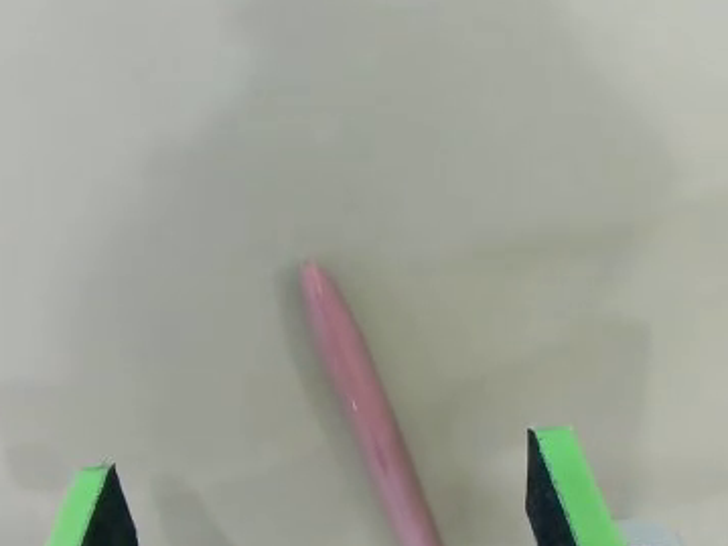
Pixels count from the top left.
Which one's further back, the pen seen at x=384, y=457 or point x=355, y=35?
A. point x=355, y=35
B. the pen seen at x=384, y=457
B
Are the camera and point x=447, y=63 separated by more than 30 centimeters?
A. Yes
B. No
B
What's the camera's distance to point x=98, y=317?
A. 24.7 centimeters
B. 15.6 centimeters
B
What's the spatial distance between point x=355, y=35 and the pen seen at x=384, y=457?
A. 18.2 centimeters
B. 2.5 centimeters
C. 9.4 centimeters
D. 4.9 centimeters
C
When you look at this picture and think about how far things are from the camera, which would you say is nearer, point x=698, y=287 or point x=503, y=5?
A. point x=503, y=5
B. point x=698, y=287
A
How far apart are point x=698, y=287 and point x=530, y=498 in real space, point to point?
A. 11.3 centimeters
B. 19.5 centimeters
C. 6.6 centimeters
C
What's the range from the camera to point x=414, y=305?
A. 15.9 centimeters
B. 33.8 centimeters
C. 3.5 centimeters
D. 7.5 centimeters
A
